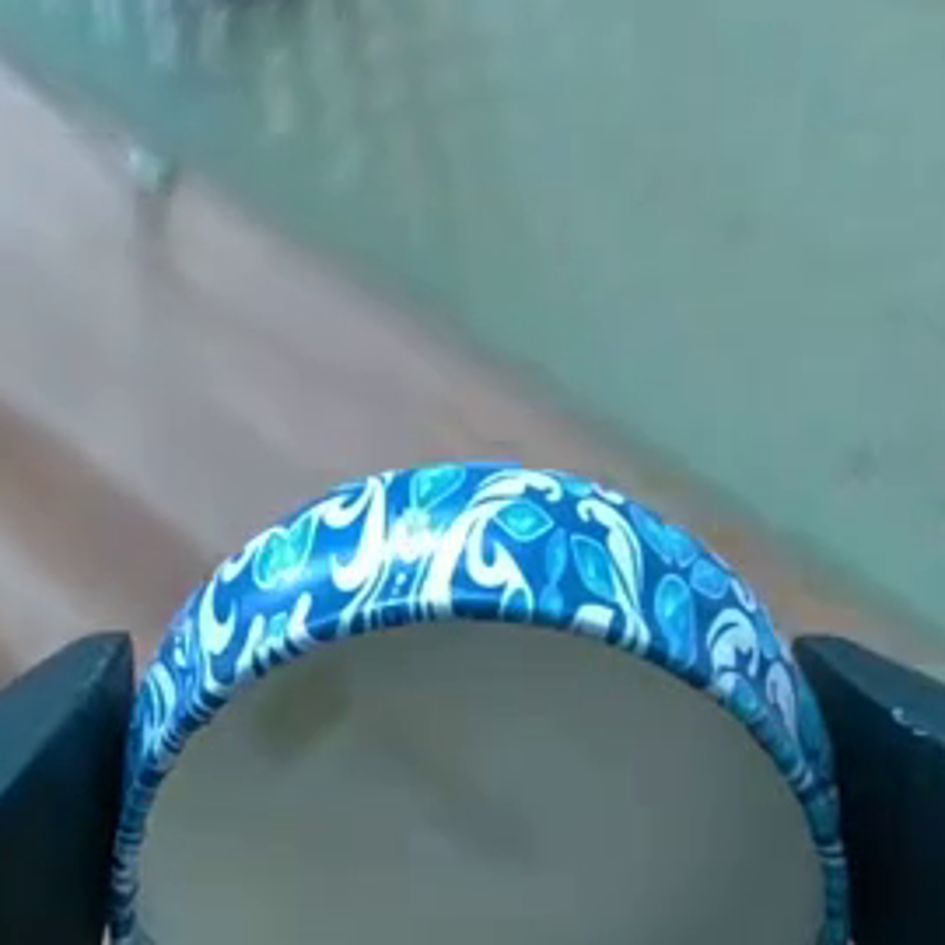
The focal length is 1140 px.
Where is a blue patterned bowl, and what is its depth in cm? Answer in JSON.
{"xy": [456, 782], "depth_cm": 10.0}
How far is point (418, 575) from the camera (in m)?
0.085
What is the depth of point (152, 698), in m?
0.094
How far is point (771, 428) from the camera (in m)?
0.201
